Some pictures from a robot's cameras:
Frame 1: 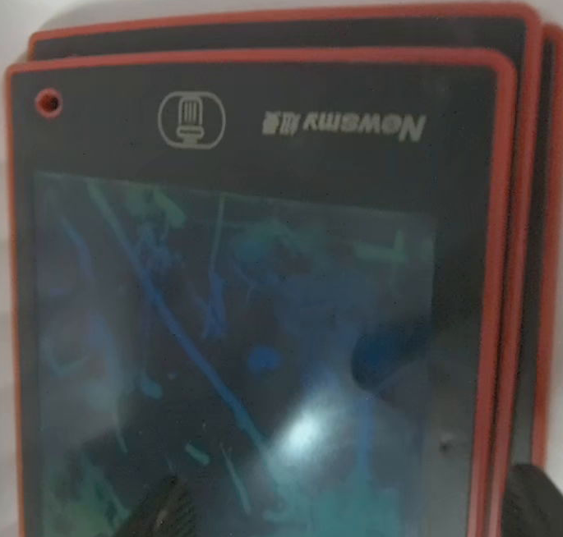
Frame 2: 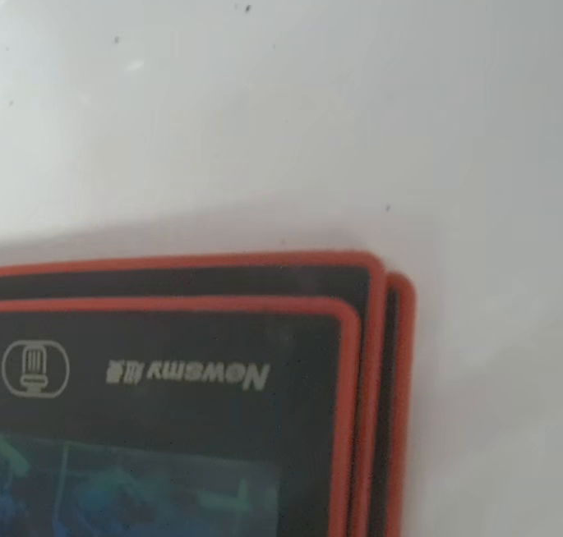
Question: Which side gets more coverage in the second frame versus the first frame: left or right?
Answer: Right.

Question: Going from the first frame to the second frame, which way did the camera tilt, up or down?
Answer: Up.

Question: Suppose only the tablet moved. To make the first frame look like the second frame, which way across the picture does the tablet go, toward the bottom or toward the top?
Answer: Toward the bottom.

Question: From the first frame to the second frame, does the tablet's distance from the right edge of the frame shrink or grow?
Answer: Grow.

